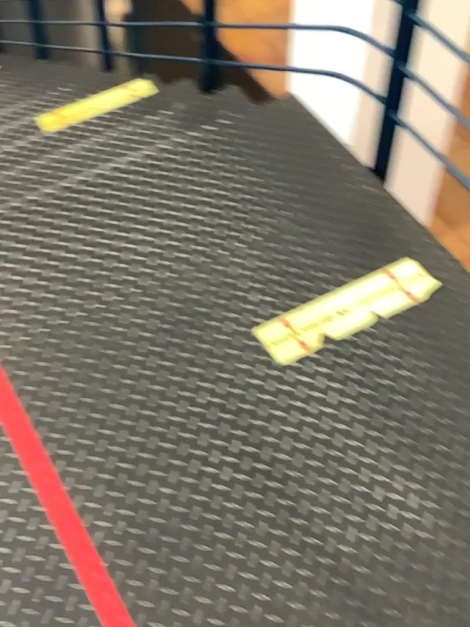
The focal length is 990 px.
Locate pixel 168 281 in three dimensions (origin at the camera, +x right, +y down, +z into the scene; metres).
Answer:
(-0.15, -0.07, 2.18)

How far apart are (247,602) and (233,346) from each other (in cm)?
55

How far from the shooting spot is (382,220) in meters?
2.26

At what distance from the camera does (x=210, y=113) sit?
2.83 meters

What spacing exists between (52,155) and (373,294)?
1.07 m

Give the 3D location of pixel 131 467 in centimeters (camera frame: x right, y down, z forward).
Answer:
(-20, 29, 188)

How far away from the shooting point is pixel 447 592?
1734mm

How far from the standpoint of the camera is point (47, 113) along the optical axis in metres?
3.34

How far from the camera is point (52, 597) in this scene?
171cm

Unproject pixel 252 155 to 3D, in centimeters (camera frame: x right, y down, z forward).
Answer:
(4, -38, 242)

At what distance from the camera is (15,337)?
207 cm

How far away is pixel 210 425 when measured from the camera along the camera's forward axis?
1947 millimetres

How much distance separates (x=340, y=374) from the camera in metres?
2.03

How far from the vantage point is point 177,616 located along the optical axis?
5.59 feet
